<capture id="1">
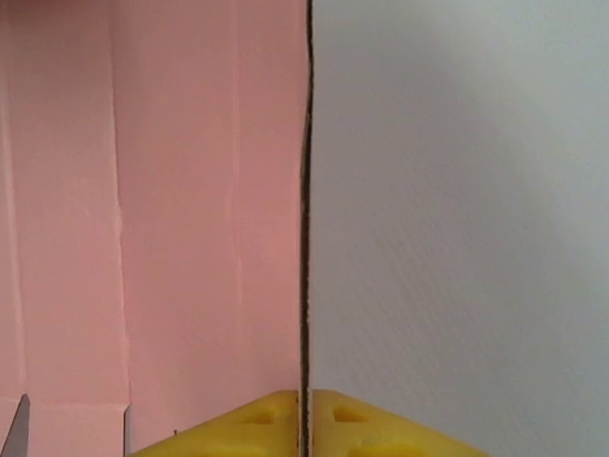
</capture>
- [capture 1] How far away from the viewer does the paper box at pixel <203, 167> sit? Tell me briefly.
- Close to 0.170 metres.
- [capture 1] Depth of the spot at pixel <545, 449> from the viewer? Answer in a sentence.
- It's 0.230 metres away.
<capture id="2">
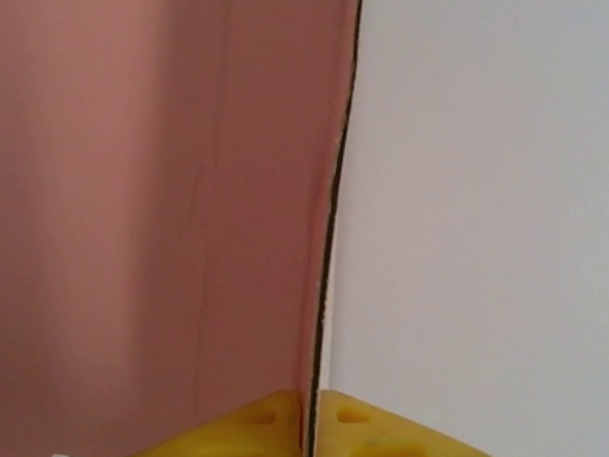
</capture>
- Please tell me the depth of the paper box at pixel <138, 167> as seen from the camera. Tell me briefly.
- Looks like 0.133 metres.
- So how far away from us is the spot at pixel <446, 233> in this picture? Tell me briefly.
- About 0.532 metres.
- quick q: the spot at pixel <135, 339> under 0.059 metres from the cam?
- no
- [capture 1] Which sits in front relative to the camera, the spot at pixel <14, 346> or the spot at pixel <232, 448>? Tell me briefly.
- Going with the spot at pixel <232, 448>.
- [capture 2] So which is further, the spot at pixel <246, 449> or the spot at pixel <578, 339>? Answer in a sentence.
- That's the spot at pixel <578, 339>.
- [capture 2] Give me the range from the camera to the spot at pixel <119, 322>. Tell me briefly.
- Roughly 0.134 metres.
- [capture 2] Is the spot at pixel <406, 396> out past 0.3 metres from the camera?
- yes
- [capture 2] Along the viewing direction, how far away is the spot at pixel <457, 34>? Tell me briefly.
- 0.497 metres, roughly.
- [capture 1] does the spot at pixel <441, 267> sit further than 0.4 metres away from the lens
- no
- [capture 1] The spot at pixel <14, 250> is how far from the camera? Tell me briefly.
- Approximately 0.178 metres.
